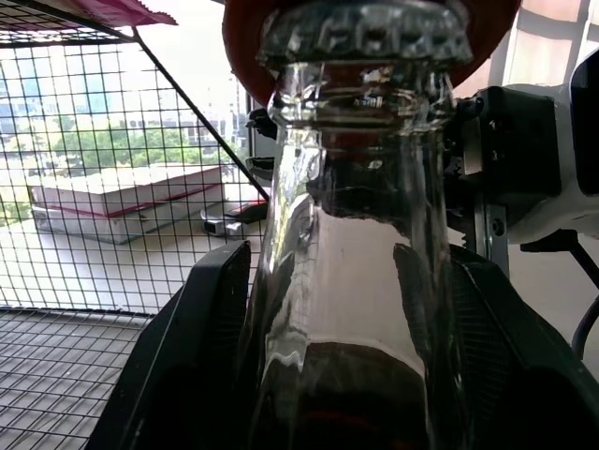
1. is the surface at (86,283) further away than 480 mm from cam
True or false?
false
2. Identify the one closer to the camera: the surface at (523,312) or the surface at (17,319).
the surface at (523,312)
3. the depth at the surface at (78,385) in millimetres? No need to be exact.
222 mm
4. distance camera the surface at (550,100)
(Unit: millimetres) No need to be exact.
139 mm
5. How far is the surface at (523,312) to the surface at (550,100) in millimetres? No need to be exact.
113 mm
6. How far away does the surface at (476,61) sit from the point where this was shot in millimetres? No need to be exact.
72 mm
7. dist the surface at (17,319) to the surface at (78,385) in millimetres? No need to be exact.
119 mm
